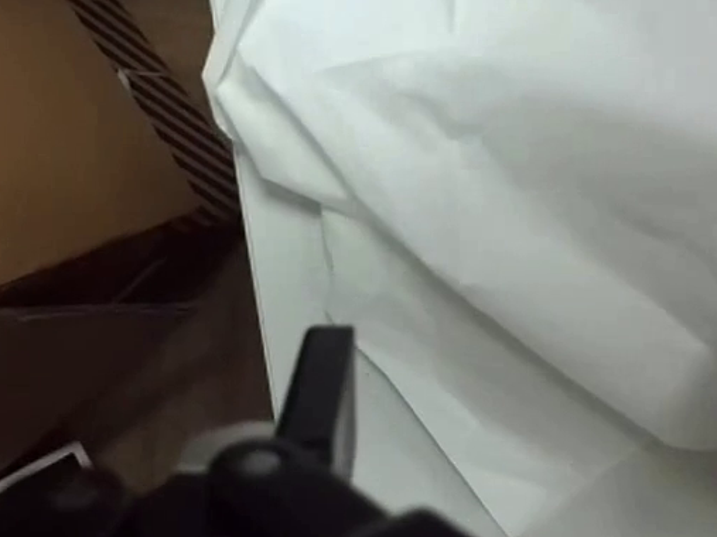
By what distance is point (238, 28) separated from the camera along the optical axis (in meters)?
0.416

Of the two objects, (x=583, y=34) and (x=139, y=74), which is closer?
(x=583, y=34)

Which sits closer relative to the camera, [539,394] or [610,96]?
[610,96]

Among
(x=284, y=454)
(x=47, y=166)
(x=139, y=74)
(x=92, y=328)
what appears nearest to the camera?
(x=284, y=454)

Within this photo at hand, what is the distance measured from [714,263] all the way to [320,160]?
15.7 centimetres

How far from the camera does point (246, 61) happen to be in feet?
1.368

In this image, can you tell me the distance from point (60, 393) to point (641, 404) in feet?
2.712

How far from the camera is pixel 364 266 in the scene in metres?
0.413

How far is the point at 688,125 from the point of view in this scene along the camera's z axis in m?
0.354

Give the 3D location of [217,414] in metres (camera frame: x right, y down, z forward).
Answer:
(-0.177, 0.185, 1.336)

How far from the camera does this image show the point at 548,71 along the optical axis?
37.0 cm

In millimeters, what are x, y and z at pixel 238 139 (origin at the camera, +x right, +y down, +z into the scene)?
(-48, -53, 426)

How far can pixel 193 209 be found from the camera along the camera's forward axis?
1025mm

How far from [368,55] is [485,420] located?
5.88 inches

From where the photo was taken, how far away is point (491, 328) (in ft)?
1.310

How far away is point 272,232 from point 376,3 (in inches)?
4.05

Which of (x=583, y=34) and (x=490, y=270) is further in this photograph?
(x=490, y=270)

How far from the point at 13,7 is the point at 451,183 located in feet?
2.409

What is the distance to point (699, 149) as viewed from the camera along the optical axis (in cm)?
35.4

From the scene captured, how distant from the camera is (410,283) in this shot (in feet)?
1.336

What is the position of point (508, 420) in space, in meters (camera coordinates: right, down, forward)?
(0.059, 0.060, 0.404)

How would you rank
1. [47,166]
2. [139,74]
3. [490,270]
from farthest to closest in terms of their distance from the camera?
[139,74], [47,166], [490,270]

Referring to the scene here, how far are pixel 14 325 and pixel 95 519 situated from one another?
0.809m
